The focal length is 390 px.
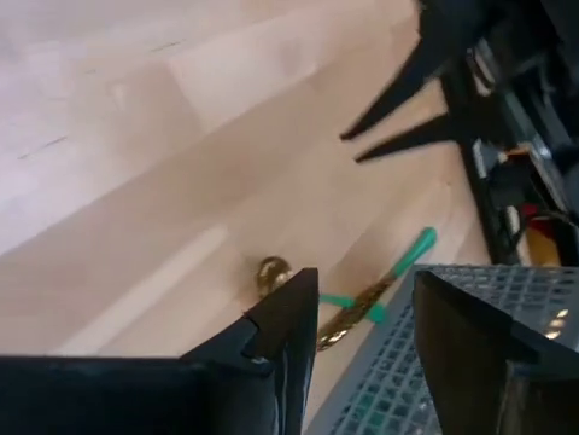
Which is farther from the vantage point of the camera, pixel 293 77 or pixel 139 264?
pixel 293 77

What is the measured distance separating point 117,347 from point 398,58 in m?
0.372

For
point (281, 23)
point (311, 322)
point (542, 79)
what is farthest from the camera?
point (281, 23)

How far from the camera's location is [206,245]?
0.236 metres

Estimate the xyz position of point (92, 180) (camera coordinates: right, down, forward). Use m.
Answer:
(-0.094, -0.018, 0.195)

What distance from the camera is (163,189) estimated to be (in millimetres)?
220

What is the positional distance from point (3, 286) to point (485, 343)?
0.605ft

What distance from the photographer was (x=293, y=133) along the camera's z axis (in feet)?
0.959

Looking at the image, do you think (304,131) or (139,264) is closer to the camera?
(139,264)

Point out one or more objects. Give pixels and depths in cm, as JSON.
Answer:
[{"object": "spoon", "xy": [273, 277], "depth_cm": 26.9}]

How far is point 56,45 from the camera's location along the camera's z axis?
18.7 centimetres

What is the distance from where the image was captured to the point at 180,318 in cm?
22.2

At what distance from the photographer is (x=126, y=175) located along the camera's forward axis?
0.677 feet

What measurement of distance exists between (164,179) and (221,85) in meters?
0.073

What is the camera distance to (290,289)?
0.298ft

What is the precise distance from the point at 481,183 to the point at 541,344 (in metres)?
0.520

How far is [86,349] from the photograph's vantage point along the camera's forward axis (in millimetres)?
189

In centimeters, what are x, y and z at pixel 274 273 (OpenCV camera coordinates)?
(-1.0, 3.9, 27.0)
